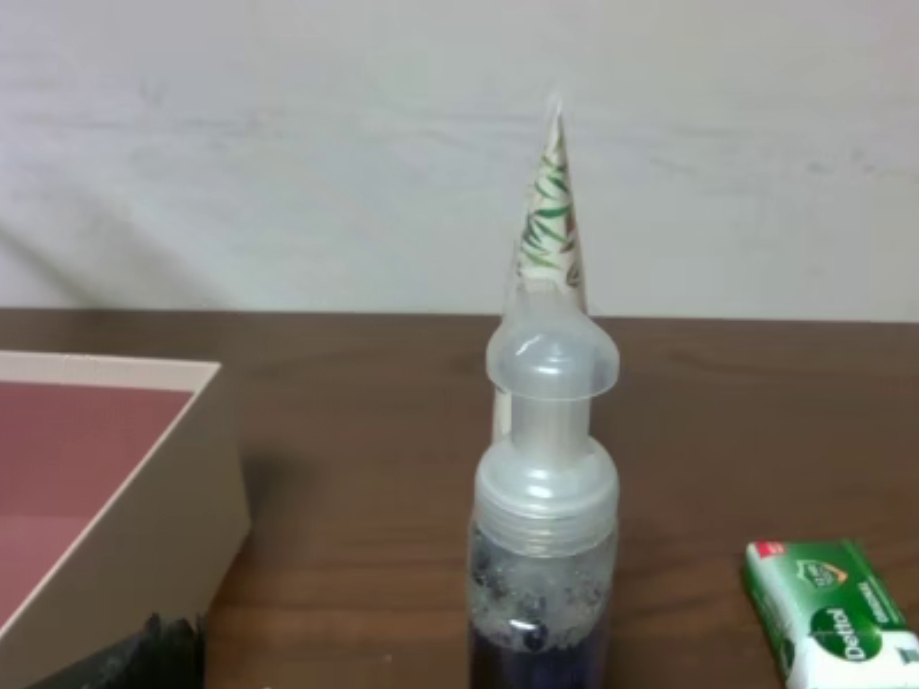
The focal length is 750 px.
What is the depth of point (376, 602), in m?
0.333
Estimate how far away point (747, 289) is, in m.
0.629
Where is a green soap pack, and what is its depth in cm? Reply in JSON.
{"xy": [860, 671], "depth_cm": 28.2}
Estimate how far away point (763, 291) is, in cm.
63.2
